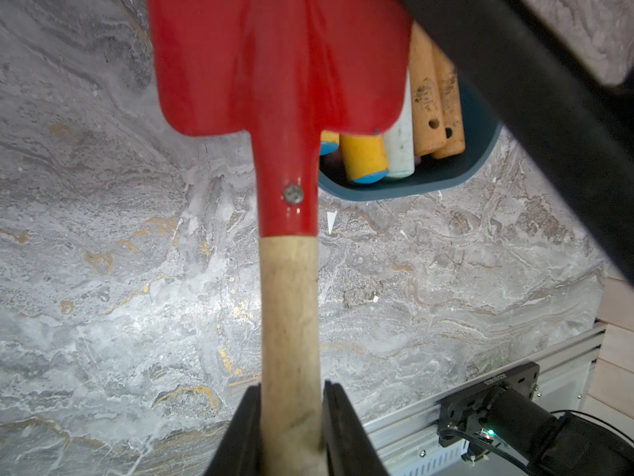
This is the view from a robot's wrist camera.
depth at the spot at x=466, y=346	35 cm
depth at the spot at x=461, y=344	35 cm
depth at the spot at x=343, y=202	23 cm
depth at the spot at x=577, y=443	32 cm
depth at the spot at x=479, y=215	31 cm
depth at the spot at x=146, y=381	18 cm
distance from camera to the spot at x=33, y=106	13 cm
